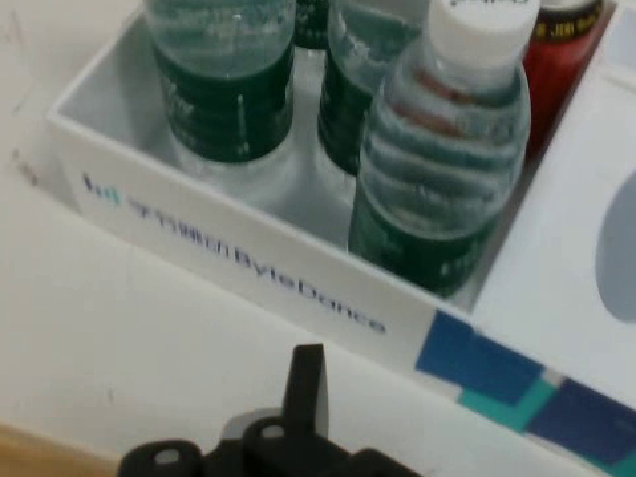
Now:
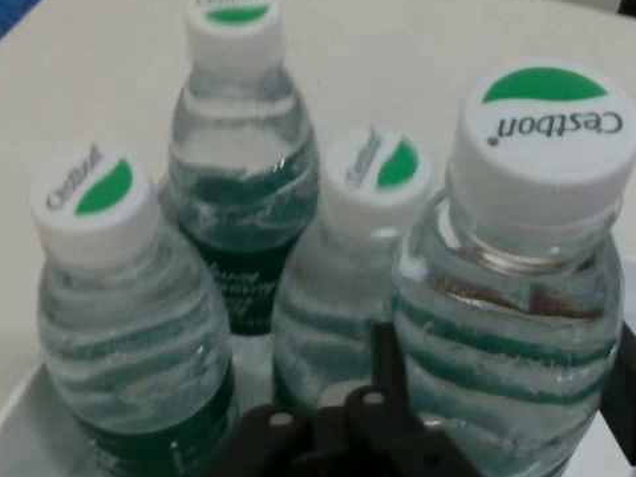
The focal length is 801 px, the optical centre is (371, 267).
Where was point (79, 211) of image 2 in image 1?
out of view
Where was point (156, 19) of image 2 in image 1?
out of view
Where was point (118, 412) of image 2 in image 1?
[203, 55]
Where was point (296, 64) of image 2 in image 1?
out of view
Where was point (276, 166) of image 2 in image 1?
out of view
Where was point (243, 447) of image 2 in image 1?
on the gripper
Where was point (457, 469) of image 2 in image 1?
on the gripper
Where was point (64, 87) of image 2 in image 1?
out of view
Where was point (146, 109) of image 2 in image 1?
out of view
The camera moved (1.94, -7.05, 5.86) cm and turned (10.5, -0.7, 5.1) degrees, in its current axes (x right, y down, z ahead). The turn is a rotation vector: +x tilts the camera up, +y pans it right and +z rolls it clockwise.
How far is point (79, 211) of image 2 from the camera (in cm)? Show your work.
Match in image 1: out of view, so can't triangulate
Estimated depth ≈ 22.0 cm
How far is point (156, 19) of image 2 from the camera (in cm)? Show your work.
Match in image 1: out of view, so can't triangulate
Estimated depth ≈ 55.9 cm
